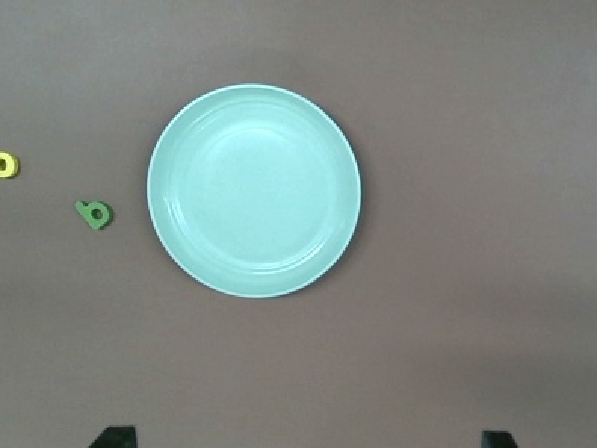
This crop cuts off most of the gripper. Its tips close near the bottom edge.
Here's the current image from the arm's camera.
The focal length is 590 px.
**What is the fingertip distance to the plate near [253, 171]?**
42.2 centimeters

